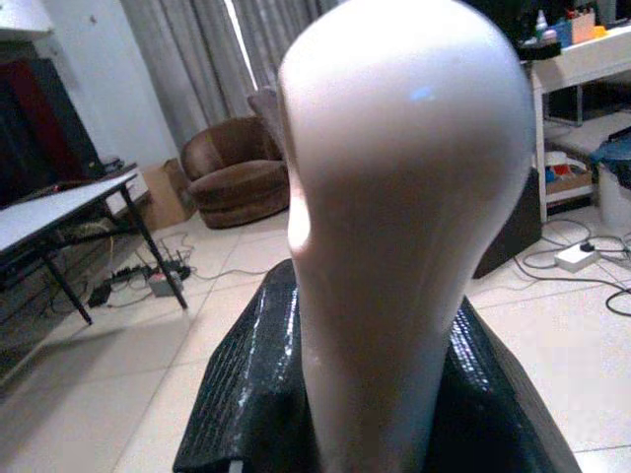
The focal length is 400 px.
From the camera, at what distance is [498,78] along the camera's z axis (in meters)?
0.061

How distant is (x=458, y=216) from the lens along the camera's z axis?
0.064 metres

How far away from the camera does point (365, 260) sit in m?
0.067

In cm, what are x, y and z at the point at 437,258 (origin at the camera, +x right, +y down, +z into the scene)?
(2.0, 0.4, 6.9)

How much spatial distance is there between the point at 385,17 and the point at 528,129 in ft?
0.100

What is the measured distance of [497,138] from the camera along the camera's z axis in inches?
2.40

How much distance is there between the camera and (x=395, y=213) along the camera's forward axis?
6.1cm

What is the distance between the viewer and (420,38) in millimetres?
57

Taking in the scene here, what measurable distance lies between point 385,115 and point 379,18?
0.048 ft

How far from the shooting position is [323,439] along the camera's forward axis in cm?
6.3

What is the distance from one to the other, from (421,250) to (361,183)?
0.016 meters

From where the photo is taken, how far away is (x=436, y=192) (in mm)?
60

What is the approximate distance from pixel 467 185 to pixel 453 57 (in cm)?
1.9

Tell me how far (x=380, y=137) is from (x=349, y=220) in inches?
0.53

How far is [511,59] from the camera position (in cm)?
6.7

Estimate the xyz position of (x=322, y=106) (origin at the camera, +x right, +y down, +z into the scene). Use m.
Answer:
(0.001, -0.020, 0.060)

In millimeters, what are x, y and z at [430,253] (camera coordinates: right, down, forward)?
(19, 3, 67)
